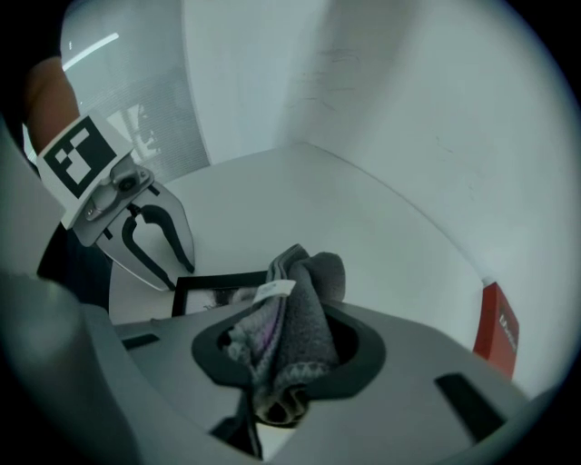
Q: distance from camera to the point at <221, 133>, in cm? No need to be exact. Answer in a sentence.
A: The point at <221, 133> lies at roughly 78cm from the camera.
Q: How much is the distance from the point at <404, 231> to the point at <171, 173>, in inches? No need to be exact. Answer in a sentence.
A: The real-world distance between the point at <404, 231> and the point at <171, 173> is approximately 62in.
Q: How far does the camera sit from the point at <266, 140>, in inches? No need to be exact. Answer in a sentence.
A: The point at <266, 140> is at a depth of 23in.
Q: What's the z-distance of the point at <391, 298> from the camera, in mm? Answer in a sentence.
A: Relative to the camera, the point at <391, 298> sits at a depth of 140mm.
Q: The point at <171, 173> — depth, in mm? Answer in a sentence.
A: The distance from the camera to the point at <171, 173> is 959mm.
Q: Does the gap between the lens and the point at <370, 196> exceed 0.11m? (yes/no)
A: Yes.
